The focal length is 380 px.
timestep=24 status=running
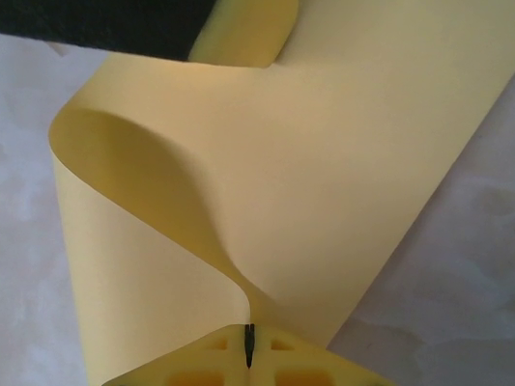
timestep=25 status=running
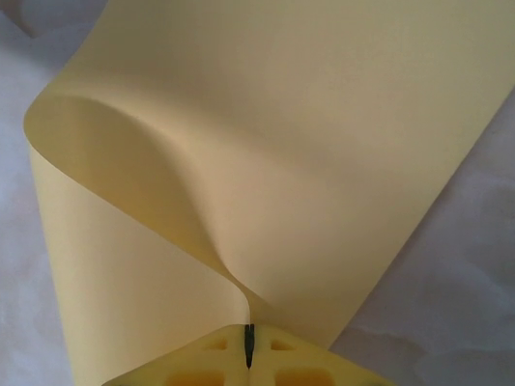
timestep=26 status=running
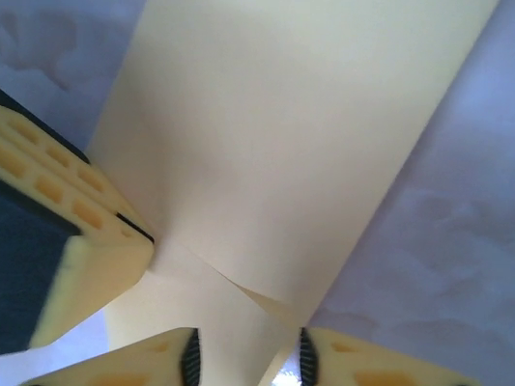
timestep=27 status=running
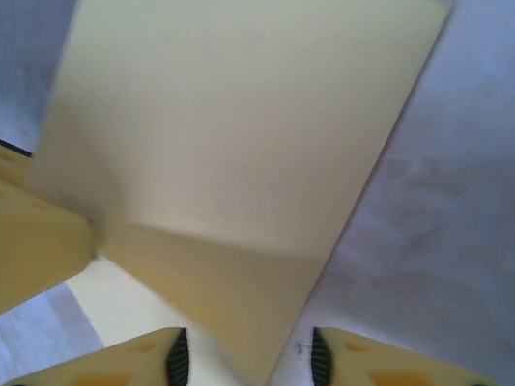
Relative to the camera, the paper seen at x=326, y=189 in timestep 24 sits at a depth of 0.096 m.
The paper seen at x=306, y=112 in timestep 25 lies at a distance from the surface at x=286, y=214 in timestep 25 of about 0.025 m.
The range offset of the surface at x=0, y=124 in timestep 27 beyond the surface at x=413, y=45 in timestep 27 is 0.111 m.
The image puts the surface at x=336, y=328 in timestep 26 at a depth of 0.115 m.
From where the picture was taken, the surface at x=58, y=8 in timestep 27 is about 0.200 m away.
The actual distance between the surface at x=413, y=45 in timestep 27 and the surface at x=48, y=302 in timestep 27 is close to 0.209 m.
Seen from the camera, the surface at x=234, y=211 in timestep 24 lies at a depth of 0.102 m.
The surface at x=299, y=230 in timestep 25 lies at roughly 0.091 m from the camera.
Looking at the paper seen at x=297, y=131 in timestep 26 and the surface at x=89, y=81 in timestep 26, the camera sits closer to the paper seen at x=297, y=131 in timestep 26.
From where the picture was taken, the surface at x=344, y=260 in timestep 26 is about 0.114 m away.
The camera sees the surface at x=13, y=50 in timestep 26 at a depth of 0.149 m.
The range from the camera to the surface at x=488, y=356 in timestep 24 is 0.087 m.
